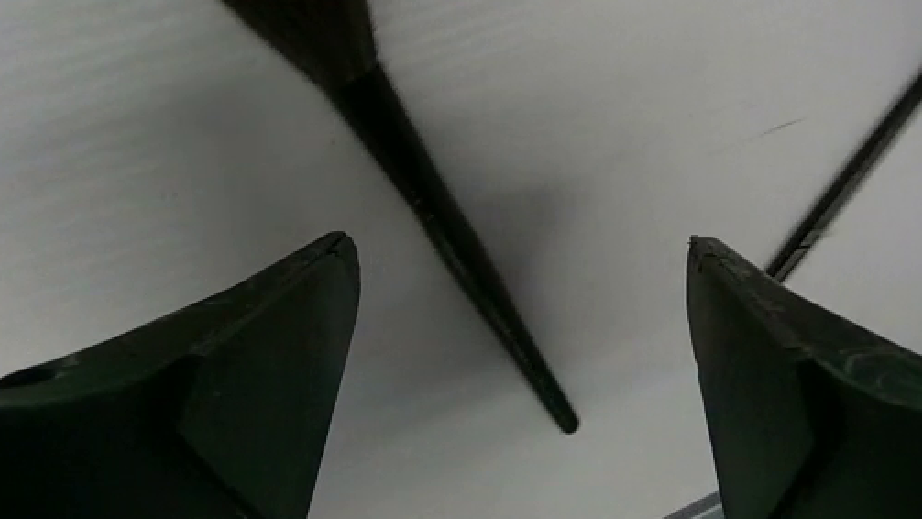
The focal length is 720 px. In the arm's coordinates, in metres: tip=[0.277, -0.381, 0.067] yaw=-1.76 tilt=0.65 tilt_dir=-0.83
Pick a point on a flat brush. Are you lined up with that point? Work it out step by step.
Flat brush: pixel (393, 149)
Spot straight below the gripper: (445, 165)
Error right in the image ≈ -0.014 m
Error up in the image ≈ 0.008 m
Image right, in the arm's axes = (cos(yaw), sin(yaw)) = (cos(-1.76), sin(-1.76)) = (-0.188, -0.982)
Image up, in the arm's axes = (-sin(yaw), cos(yaw)) = (0.982, -0.188)
Move = error right × image right + error up × image up = -0.014 × (-0.188, -0.982) + 0.008 × (0.982, -0.188) = (0.010, 0.012) m
Goal = tip + move = (0.277, -0.381) + (0.010, 0.012) = (0.287, -0.369) m
Length of the move = √(0.010² + 0.012²) = 0.016 m
Lined up (within 0.02 m)? 0.016 < 0.02, so yes
